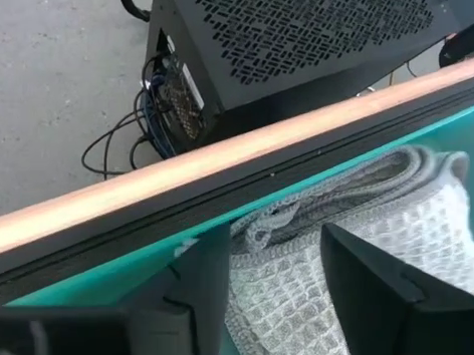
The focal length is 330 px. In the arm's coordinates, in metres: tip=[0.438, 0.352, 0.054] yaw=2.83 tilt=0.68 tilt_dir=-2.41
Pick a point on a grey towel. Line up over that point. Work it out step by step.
Grey towel: pixel (274, 300)
Going straight down, the gripper lands at: (240, 245)
Gap right in the picture: about 0.017 m
Gap up in the picture: about -0.024 m
Picture right, in the arm's axes = (cos(yaw), sin(yaw)) = (cos(2.83), sin(2.83)) = (-0.952, 0.307)
Picture up, in the arm's axes = (-sin(yaw), cos(yaw)) = (-0.307, -0.952)
Move = gap right * picture right + gap up * picture up = 0.017 * (-0.952, 0.307) + (-0.024) * (-0.307, -0.952) = (-0.009, 0.028) m
New position = tip + move = (0.438, 0.352) + (-0.009, 0.028) = (0.429, 0.380) m
Distance to move = sqrt((-0.009)^2 + 0.028^2) = 0.029 m
Lined up already (within 0.02 m)? 0.029 >= 0.02, so no
